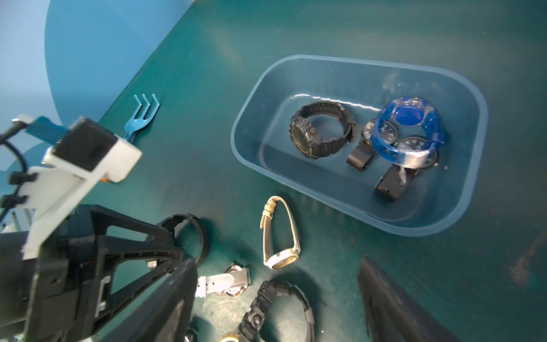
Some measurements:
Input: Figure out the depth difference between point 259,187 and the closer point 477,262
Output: Estimated 10.3 centimetres.
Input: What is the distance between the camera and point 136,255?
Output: That's 17.7 centimetres.
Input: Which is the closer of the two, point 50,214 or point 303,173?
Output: The nearer one is point 50,214.
